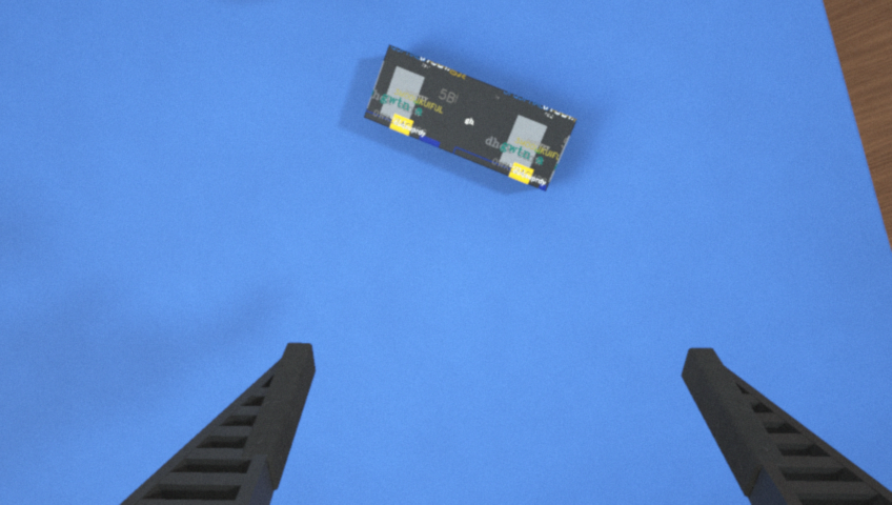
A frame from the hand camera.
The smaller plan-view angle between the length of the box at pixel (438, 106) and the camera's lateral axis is 22 deg.
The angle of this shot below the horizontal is 77 deg.
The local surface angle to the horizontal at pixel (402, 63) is 0 deg.
